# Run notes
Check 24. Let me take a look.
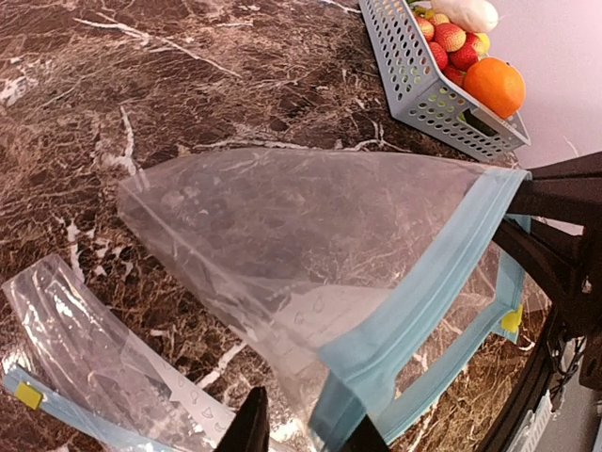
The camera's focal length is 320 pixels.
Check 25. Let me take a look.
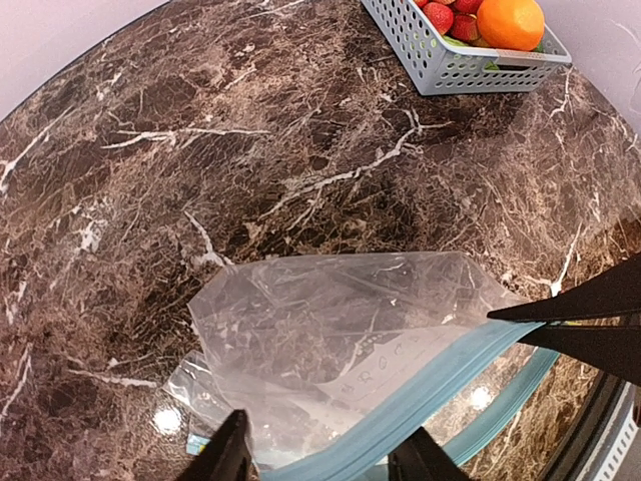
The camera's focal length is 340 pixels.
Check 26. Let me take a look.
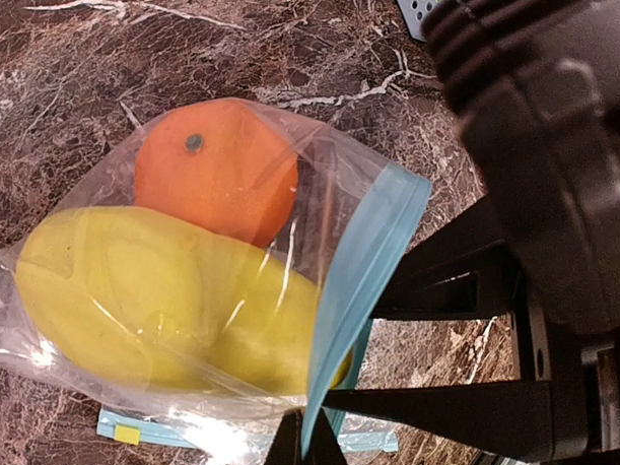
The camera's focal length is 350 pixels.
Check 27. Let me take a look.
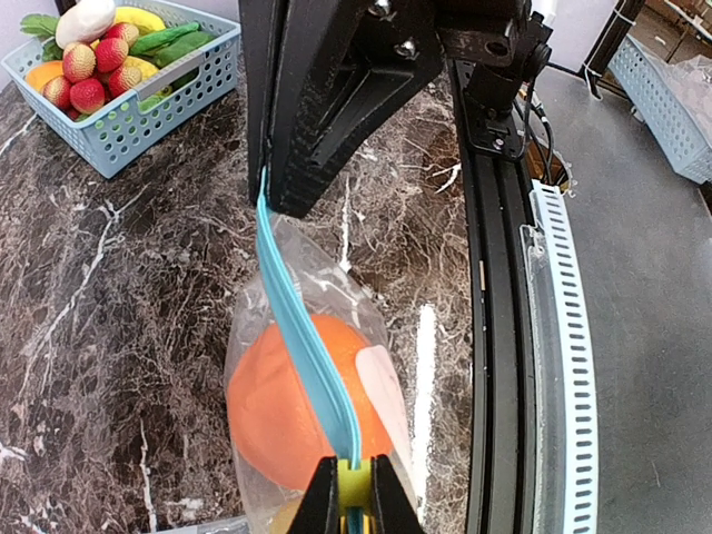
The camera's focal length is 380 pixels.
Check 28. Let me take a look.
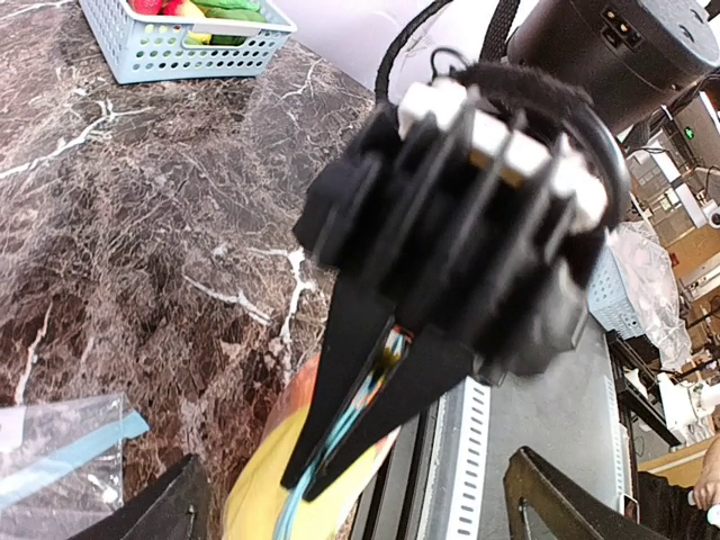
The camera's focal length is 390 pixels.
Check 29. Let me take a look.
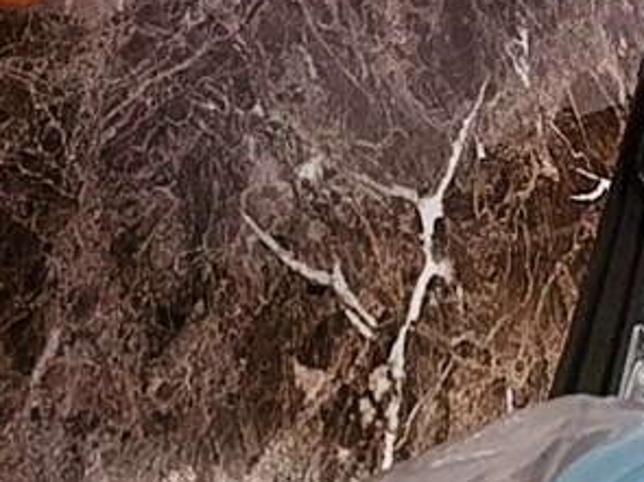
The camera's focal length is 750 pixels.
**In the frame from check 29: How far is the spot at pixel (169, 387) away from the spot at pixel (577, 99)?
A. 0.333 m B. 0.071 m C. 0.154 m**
A. 0.333 m

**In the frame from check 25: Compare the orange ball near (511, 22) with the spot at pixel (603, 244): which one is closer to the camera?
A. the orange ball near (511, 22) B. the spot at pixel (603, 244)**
A. the orange ball near (511, 22)

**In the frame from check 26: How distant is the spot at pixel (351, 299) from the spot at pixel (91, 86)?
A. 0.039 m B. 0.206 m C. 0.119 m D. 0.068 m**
B. 0.206 m

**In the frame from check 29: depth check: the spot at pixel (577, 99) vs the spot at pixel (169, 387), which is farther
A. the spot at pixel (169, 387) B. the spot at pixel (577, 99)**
B. the spot at pixel (577, 99)

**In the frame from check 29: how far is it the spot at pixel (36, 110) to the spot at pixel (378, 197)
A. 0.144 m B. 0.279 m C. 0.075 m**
A. 0.144 m

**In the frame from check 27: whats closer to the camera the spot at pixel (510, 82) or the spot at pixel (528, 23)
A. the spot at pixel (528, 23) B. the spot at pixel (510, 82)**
A. the spot at pixel (528, 23)

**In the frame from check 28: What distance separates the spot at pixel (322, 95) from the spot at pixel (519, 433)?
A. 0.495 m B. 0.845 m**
A. 0.495 m

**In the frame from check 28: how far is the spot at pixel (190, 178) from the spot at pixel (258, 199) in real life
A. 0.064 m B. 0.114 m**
A. 0.064 m

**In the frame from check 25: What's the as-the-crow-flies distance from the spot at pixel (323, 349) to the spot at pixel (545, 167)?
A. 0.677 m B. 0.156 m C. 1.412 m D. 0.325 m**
D. 0.325 m

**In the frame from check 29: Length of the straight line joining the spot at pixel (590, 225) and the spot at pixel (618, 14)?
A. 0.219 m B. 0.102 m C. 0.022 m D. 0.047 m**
A. 0.219 m

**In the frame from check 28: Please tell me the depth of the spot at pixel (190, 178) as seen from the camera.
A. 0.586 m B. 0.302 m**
B. 0.302 m

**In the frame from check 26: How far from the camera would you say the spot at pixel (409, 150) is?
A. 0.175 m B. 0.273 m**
B. 0.273 m

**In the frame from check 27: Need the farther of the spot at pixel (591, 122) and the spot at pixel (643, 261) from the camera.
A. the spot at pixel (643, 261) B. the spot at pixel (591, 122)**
B. the spot at pixel (591, 122)

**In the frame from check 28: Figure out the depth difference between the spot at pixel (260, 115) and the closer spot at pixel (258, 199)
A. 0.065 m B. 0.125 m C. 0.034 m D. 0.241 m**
A. 0.065 m

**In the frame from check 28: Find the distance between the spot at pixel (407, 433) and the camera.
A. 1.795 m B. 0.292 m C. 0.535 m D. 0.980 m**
B. 0.292 m

